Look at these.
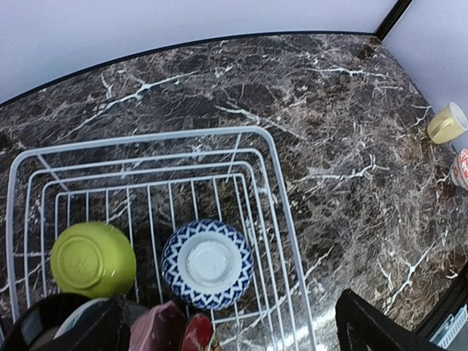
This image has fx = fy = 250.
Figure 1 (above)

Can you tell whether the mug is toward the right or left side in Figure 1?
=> right
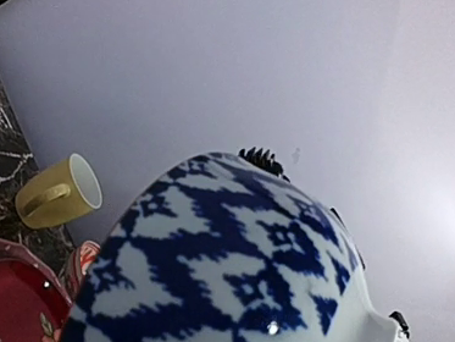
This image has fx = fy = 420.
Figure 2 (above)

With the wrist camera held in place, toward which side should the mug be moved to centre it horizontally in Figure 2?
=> right
